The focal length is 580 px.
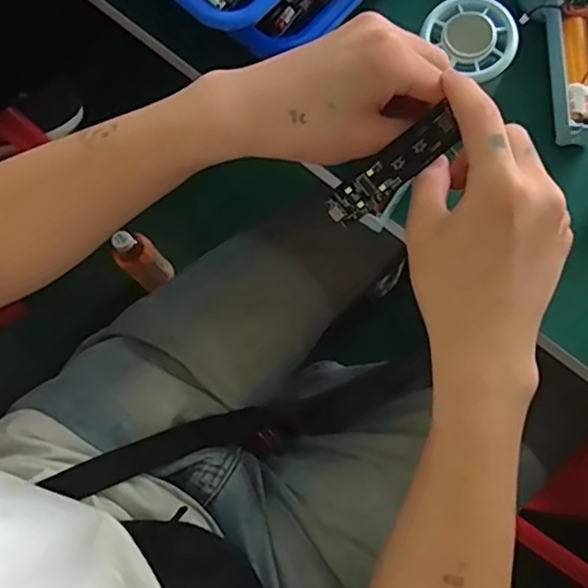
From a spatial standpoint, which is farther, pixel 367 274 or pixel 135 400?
pixel 367 274

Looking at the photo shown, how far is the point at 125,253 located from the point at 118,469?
0.596m

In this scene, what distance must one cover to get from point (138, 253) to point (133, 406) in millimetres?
553

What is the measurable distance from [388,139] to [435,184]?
3.8cm

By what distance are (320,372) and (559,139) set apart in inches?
20.42

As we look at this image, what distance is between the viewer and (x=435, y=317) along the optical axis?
29.7 cm

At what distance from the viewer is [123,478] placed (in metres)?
0.449

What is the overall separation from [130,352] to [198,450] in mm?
102

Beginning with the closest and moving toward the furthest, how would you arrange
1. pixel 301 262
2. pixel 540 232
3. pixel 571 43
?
pixel 540 232 → pixel 571 43 → pixel 301 262

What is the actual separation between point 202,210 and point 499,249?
91.3cm

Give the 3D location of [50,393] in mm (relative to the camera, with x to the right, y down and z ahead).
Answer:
(-202, 82, 503)

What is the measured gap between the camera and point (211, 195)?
3.671ft

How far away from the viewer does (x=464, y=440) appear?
0.970 feet

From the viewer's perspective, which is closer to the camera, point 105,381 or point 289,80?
point 289,80

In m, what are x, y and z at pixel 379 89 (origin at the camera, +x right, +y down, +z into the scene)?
(0.043, -0.104, 0.290)

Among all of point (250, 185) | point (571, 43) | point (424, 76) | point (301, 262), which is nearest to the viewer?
point (424, 76)

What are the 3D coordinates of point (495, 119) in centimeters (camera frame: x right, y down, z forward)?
(9.6, -8.3, 26.9)

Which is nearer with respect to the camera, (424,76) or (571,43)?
(424,76)

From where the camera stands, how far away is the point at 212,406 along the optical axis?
51.3cm

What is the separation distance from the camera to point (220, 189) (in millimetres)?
1112

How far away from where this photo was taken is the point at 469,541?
0.301 meters

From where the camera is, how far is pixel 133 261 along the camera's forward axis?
0.984m

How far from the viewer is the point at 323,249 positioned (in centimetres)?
53.9
